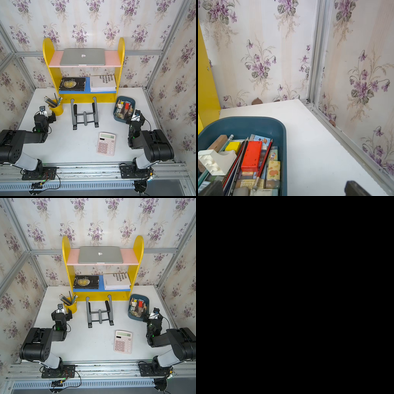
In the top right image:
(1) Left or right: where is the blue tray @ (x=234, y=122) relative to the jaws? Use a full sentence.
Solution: For alignment with the blue tray @ (x=234, y=122), the direction of travel is left.
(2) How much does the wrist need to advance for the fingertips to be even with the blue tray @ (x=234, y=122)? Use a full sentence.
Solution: The approach depth from the fingertips to the blue tray @ (x=234, y=122) is about 18.9 centimeters.
